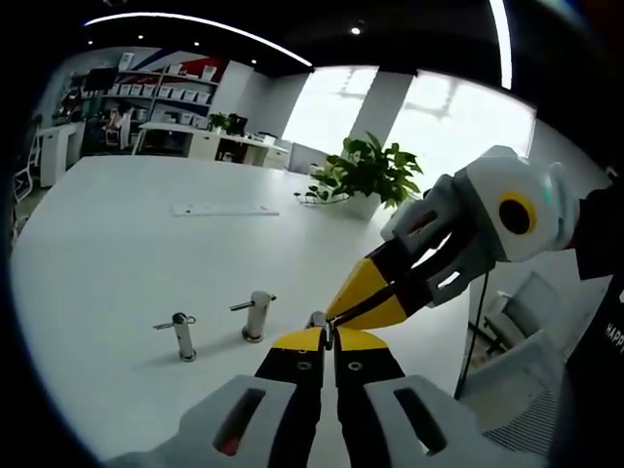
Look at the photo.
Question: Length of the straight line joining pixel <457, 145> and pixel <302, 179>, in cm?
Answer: I get 197.8 cm.

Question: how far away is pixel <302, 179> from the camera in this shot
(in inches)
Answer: Somewhere near 47.0 in.

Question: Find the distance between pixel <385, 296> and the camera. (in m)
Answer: That's 0.127 m.

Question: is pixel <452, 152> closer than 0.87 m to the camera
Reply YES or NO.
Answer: NO.

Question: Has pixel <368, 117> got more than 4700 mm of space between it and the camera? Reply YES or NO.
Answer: NO.

